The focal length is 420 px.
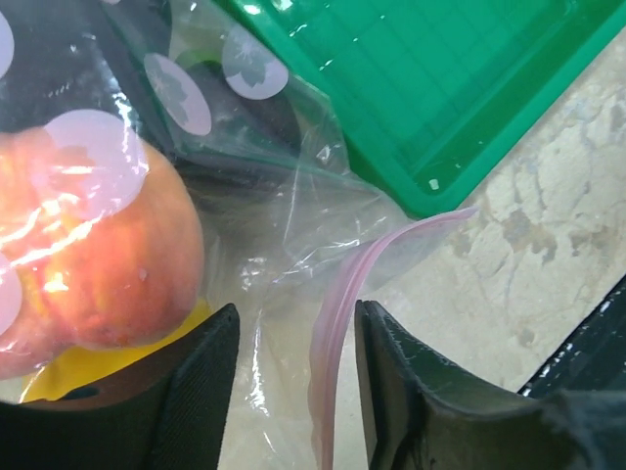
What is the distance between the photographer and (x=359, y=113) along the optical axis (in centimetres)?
25.9

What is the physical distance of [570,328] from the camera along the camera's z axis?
292mm

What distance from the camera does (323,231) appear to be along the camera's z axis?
22.8cm

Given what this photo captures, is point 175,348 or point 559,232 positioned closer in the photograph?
point 175,348

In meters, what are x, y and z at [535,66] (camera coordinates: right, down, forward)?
(0.150, -0.114, 0.277)

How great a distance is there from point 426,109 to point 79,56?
21.4 centimetres

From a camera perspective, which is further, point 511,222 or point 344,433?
point 511,222

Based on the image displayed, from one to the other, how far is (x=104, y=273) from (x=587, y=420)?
0.10 metres

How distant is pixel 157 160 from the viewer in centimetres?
11.4

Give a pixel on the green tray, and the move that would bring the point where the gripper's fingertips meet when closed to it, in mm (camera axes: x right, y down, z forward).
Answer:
(433,89), offset (82, -120, 124)

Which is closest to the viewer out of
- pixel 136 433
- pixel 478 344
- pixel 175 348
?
pixel 136 433

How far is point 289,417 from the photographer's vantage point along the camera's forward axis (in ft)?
0.79

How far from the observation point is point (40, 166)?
0.334ft

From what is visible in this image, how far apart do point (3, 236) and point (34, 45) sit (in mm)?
46

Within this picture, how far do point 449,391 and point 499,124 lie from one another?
7.57 inches

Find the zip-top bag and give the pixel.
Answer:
(295, 196)

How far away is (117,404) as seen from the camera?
5.9 centimetres

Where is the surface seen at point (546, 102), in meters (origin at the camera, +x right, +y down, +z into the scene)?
(0.125, -0.071, 0.221)

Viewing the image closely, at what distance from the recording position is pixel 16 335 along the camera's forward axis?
0.10m
